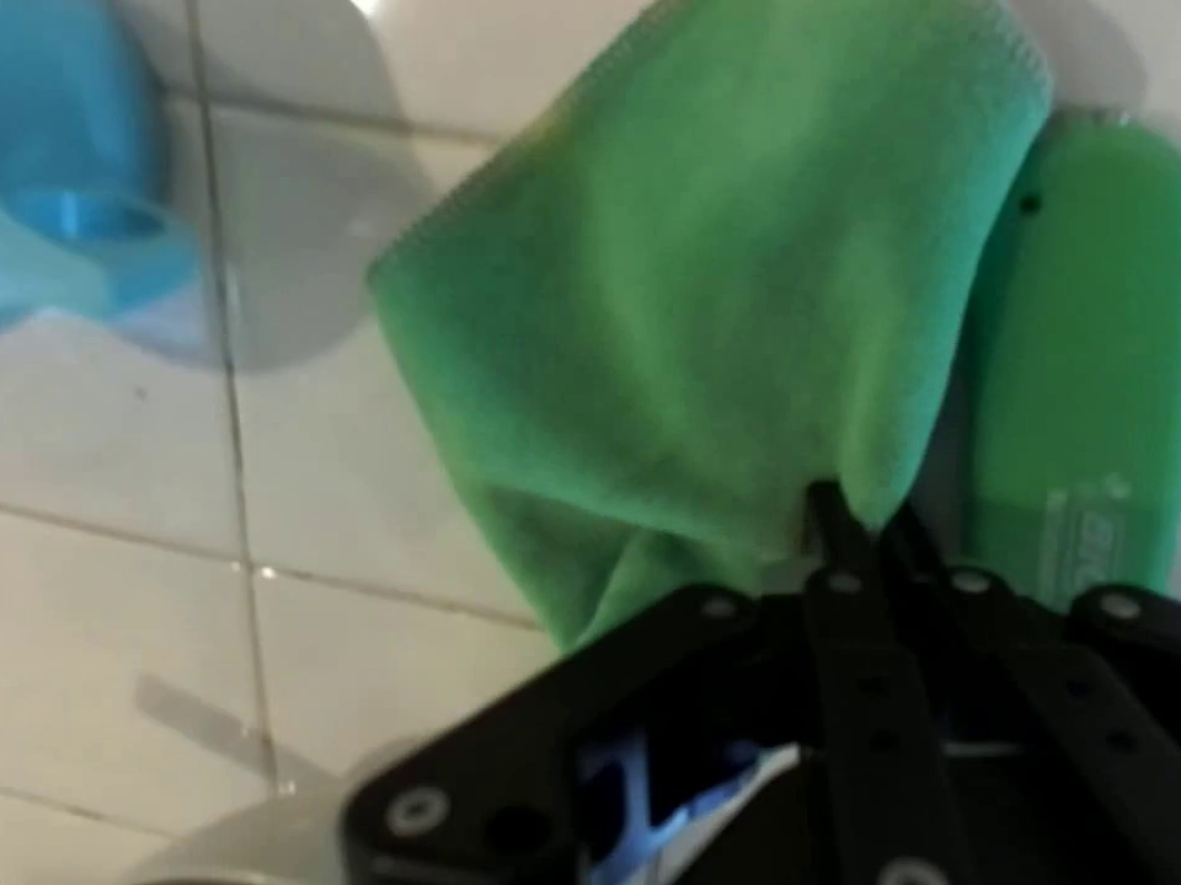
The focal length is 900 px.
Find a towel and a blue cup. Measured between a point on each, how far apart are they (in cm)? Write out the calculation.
Towel: at (673, 293), depth ~ 16.6 cm
Blue cup: at (38, 225), depth ~ 13.2 cm
Offset across the image ~ 9.2 cm
Depth offset = 16.6 - 13.2 = 3.4 cm
Straight-line distance = sqrt(offset across the image**2 + depth offset**2) = sqrt(9.2**2 + 3.4**2) = 9.8 cm
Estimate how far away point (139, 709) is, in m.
0.26
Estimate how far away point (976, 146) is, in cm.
14.3
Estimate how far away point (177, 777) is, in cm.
27.0
